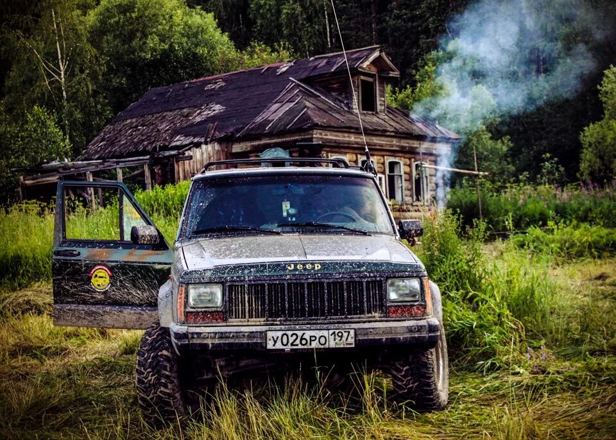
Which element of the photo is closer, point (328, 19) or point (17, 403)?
point (17, 403)

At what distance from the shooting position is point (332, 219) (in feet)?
19.5

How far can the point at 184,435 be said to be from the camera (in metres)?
4.93

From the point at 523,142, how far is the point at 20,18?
2817 centimetres

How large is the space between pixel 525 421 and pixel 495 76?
137 ft

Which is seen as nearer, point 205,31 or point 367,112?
point 367,112

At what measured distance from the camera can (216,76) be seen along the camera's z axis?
30.0 meters

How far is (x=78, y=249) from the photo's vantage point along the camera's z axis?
630cm

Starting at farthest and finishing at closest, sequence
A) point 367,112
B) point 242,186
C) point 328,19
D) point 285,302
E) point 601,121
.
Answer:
1. point 328,19
2. point 601,121
3. point 367,112
4. point 242,186
5. point 285,302

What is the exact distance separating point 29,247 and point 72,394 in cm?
602

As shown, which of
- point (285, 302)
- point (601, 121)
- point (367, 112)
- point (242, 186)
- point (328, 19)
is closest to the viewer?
point (285, 302)

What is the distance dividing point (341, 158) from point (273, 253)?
8.22 ft

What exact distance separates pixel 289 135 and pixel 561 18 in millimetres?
26306

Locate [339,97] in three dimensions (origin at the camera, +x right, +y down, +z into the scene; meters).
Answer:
(1.10, -4.27, 25.97)

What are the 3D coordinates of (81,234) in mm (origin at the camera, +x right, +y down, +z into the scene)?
(-3678, 235, 12148)

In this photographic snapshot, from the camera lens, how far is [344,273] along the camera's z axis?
4773mm

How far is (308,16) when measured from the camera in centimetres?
4947

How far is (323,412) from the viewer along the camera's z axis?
197 inches

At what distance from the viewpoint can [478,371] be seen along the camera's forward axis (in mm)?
6293

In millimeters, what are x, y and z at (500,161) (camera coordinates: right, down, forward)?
(10420, -3138, 40375)

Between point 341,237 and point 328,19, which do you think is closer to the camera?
point 341,237

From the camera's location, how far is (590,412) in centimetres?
484

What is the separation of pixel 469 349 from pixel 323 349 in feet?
8.11
